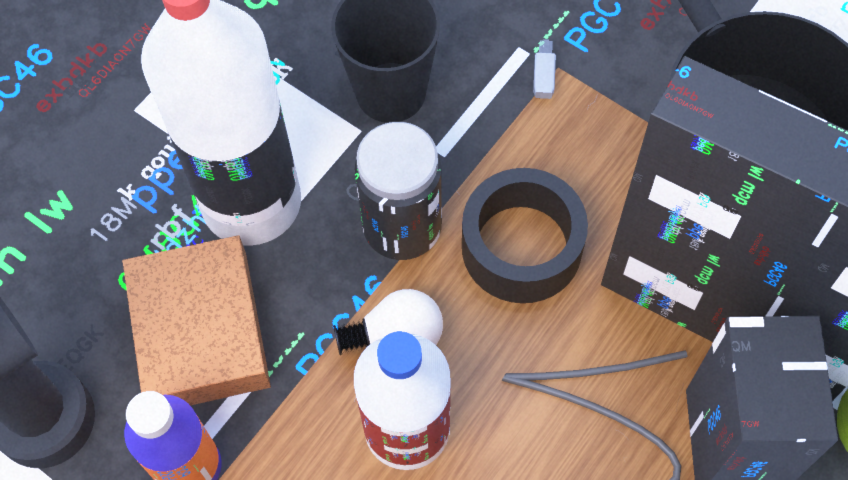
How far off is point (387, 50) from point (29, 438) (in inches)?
17.79

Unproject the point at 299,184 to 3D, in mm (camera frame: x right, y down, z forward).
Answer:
(-109, -49, 1102)

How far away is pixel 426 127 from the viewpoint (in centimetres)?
112.4

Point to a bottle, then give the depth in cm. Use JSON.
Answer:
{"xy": [404, 399], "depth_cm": 86.4}

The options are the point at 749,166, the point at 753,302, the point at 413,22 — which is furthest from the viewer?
the point at 413,22

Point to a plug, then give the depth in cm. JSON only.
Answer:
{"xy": [544, 71], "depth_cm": 112.7}

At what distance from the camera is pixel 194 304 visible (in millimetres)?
1015

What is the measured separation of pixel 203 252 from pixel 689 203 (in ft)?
1.321

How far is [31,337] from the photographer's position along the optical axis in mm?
1048

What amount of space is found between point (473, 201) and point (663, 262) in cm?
16.9

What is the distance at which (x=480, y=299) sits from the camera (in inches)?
41.42

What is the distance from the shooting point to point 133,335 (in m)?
1.005

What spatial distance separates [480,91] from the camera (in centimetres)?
113.8

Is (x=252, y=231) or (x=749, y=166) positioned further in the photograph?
(x=252, y=231)

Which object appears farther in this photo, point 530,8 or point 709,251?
point 530,8

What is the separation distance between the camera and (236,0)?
1183 millimetres

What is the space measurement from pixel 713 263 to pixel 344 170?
13.69 inches

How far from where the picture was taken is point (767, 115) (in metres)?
0.792

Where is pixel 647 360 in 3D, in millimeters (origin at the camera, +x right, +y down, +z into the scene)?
(181, 98, 1021)
